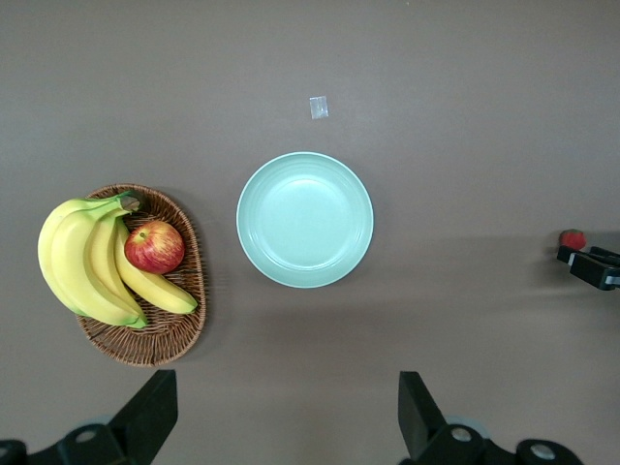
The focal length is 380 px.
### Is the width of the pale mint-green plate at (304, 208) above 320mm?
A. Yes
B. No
B

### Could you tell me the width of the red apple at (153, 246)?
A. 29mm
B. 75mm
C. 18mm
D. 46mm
B

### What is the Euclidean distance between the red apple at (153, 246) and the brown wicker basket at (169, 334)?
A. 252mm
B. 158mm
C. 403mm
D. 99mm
B

